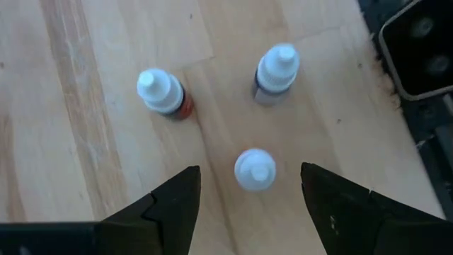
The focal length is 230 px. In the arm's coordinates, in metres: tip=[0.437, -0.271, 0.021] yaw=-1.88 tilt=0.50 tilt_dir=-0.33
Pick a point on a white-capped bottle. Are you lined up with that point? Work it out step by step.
White-capped bottle: pixel (255, 170)
Where the gripper would land: (249, 169)
Offset right in the image ≈ 0.000 m
Offset up in the image ≈ 0.000 m
Image right, in the arm's axes = (cos(yaw), sin(yaw)) = (cos(-1.88), sin(-1.88)) = (-0.304, -0.953)
Image up, in the arm's axes = (-sin(yaw), cos(yaw)) = (0.953, -0.304)
Move = offset right × image right + offset up × image up = 0.000 × (-0.304, -0.953) + 0.000 × (0.953, -0.304) = (0.000, 0.000) m
Goal = tip + move = (0.437, -0.271) + (0.000, 0.000) = (0.437, -0.271) m
Length of the move = √(0.000² + 0.000²) = 0.000 m
Lined up (within 0.02 m)? 0.000 < 0.02, so yes
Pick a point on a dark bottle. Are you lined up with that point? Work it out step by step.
Dark bottle: pixel (276, 74)
Where the gripper would land: (249, 169)
Offset right in the image ≈ 0.010 m
Offset up in the image ≈ 0.038 m
Image right, in the arm's axes = (cos(yaw), sin(yaw)) = (cos(-1.88), sin(-1.88)) = (-0.304, -0.953)
Image up, in the arm's axes = (-sin(yaw), cos(yaw)) = (0.953, -0.304)
Move = offset right × image right + offset up × image up = 0.010 × (-0.304, -0.953) + 0.038 × (0.953, -0.304) = (0.033, -0.021) m
Goal = tip + move = (0.437, -0.271) + (0.033, -0.021) = (0.470, -0.292) m
Length of the move = √(0.033² + (-0.021)²) = 0.039 m
Lined up (within 0.02 m)? 0.039 ≥ 0.02, so no
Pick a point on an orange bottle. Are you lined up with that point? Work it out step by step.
Orange bottle: pixel (163, 93)
Where the gripper would land: (249, 169)
Offset right in the image ≈ -0.036 m
Offset up in the image ≈ 0.030 m
Image right, in the arm's axes = (cos(yaw), sin(yaw)) = (cos(-1.88), sin(-1.88)) = (-0.304, -0.953)
Image up, in the arm's axes = (-sin(yaw), cos(yaw)) = (0.953, -0.304)
Move = offset right × image right + offset up × image up = -0.036 × (-0.304, -0.953) + 0.030 × (0.953, -0.304) = (0.040, 0.025) m
Goal = tip + move = (0.437, -0.271) + (0.040, 0.025) = (0.477, -0.246) m
Length of the move = √(0.040² + 0.025²) = 0.047 m
Lined up (within 0.02 m)? 0.047 ≥ 0.02, so no
